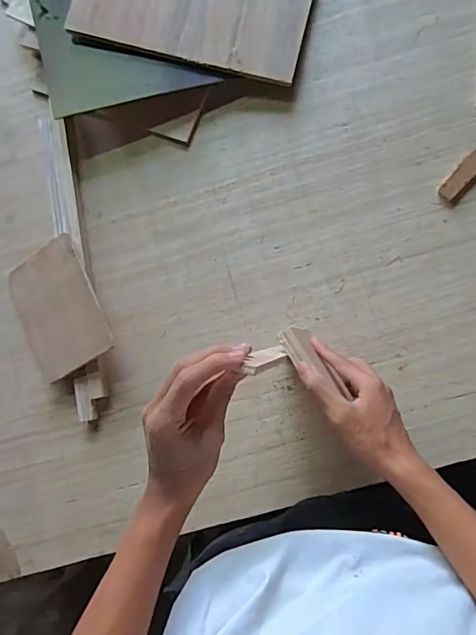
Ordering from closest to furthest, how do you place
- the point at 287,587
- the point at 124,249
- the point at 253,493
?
1. the point at 287,587
2. the point at 253,493
3. the point at 124,249

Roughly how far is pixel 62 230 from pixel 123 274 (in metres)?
0.096

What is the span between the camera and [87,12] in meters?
0.605

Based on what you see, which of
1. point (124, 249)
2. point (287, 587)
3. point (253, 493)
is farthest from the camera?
point (124, 249)

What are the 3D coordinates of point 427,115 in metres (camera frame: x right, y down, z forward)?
(0.240, -0.253, 0.577)

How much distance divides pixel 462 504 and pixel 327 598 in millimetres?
137

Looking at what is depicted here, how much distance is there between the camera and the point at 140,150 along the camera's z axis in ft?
2.067

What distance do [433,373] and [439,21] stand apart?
17.63 inches

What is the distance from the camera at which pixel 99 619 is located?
0.359 m

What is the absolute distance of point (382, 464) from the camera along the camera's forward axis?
0.412m

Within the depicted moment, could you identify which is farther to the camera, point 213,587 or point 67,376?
point 67,376

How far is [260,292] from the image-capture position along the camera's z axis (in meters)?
0.586

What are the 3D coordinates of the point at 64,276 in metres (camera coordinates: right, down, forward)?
(-0.216, -0.051, 0.605)

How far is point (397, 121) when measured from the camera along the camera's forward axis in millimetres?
583

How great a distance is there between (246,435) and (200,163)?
35.2 centimetres

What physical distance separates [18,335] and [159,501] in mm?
339

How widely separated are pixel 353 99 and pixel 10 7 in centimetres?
48.1

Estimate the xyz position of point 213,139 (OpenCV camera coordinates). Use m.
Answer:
(-0.030, -0.229, 0.615)

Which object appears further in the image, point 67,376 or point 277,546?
point 67,376

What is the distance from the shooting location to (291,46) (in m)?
0.596

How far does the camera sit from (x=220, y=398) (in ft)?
1.284

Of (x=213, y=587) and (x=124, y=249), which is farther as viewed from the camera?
(x=124, y=249)

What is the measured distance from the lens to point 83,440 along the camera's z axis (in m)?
0.598
